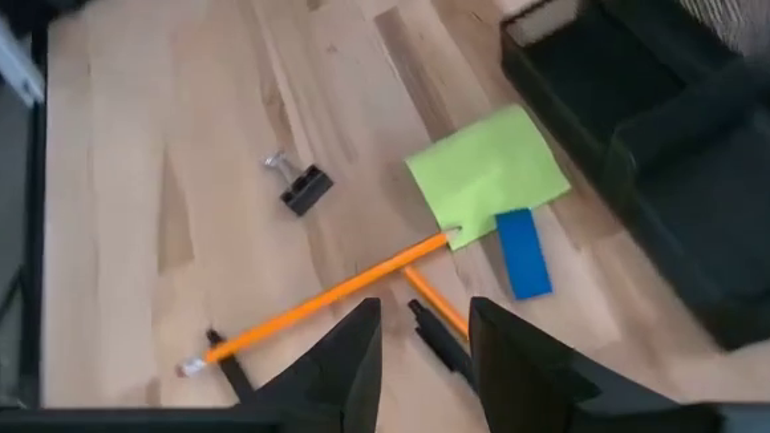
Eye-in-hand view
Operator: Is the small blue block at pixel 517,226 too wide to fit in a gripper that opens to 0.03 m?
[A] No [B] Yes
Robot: [A] No
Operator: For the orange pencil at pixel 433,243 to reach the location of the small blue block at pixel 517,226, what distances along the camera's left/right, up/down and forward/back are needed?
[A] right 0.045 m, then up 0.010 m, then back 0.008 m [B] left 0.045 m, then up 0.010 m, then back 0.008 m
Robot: [A] right 0.045 m, then up 0.010 m, then back 0.008 m
